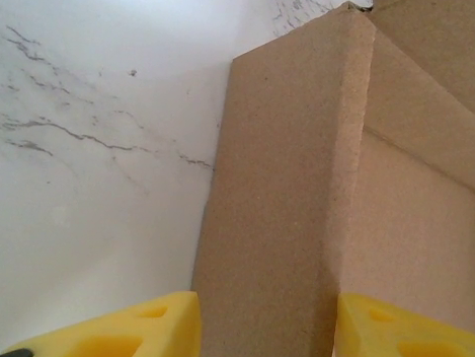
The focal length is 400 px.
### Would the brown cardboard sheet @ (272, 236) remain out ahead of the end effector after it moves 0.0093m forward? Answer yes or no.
yes

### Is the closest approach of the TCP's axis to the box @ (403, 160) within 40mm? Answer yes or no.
no

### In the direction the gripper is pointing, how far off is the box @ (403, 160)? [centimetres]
approx. 12.2cm

